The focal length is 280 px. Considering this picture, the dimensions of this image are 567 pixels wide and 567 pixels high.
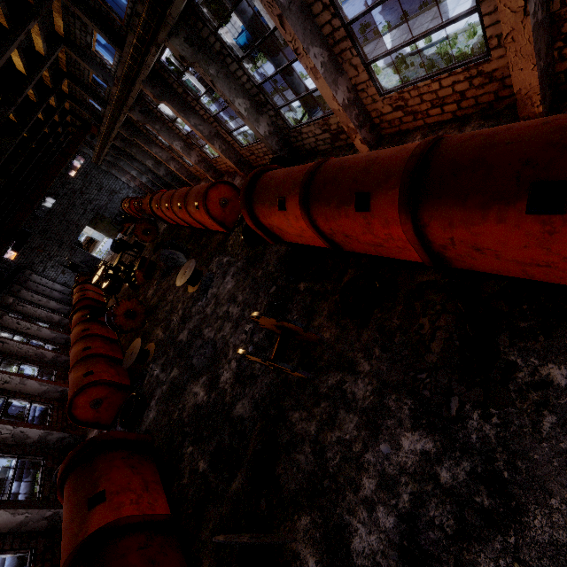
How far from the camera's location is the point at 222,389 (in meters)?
9.35

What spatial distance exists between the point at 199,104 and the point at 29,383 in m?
18.2

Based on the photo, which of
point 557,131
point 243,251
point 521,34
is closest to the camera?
point 557,131

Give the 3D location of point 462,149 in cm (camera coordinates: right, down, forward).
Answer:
(286, -214, 453)

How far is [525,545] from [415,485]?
1.39 meters

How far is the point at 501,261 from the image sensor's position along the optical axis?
4.85 metres

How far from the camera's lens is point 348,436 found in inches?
226

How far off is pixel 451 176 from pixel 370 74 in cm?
547

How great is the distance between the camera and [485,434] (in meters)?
4.41

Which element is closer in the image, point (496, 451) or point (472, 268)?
point (496, 451)

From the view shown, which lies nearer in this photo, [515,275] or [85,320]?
[515,275]

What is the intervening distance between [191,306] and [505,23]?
1317 centimetres

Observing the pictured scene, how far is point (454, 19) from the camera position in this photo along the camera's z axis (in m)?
5.98

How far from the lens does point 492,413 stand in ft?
14.7

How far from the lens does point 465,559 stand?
3922mm

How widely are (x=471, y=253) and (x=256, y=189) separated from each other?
671 cm

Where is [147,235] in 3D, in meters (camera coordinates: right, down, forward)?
(-11.71, -4.16, 24.41)

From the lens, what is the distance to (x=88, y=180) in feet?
123

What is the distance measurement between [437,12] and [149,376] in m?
20.4

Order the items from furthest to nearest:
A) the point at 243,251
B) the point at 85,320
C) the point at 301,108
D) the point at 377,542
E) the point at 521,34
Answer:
the point at 85,320 > the point at 301,108 > the point at 243,251 > the point at 521,34 > the point at 377,542

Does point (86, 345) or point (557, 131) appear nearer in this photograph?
point (557, 131)

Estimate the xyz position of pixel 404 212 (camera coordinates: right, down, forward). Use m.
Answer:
(2.25, -1.33, 5.27)

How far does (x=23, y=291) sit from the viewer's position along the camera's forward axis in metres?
29.1
